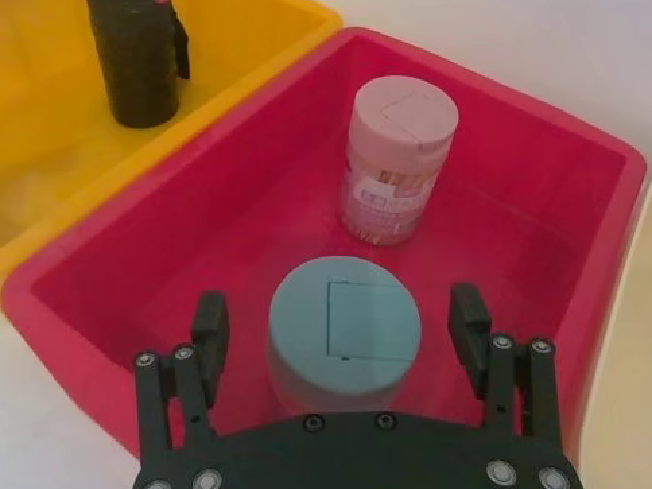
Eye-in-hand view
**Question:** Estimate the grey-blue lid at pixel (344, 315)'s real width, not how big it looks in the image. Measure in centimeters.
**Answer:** 4.7 centimeters

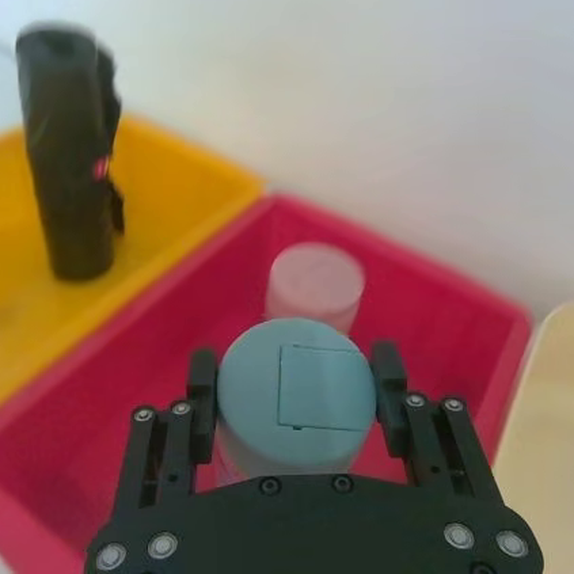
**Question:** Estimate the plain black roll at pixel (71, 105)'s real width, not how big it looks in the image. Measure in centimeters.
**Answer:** 4.6 centimeters

